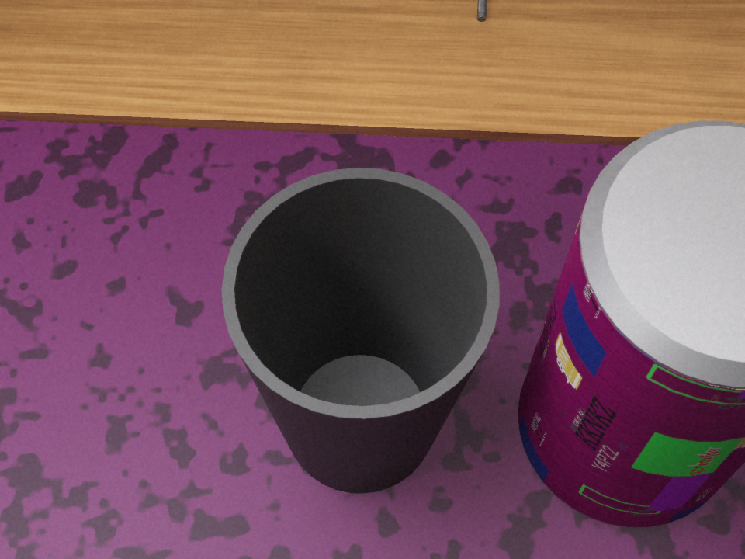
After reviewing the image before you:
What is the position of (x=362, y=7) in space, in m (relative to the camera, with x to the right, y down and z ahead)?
(-0.003, -0.098, 0.432)

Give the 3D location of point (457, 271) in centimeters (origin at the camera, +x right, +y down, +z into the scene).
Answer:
(2.2, -0.2, 30.6)

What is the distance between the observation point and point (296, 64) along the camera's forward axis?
42.1 centimetres

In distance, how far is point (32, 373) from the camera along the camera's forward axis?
37.4 centimetres

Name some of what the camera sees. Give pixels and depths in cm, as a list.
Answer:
- cup (360, 318): 35.5 cm

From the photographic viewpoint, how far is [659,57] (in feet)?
1.391

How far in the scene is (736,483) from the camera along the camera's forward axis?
1.186ft

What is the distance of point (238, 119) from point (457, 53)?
0.265 ft

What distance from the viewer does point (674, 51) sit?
42.5 centimetres

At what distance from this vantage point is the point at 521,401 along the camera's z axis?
35.9 centimetres

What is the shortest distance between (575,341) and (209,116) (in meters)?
0.180

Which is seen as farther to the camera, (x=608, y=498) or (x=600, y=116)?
(x=600, y=116)

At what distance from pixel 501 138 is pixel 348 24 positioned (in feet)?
0.229

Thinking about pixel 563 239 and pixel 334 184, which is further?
pixel 563 239

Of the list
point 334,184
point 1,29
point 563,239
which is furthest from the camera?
point 1,29

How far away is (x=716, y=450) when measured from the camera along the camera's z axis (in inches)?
11.29

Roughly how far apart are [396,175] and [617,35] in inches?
6.50

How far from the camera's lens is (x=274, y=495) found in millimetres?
358
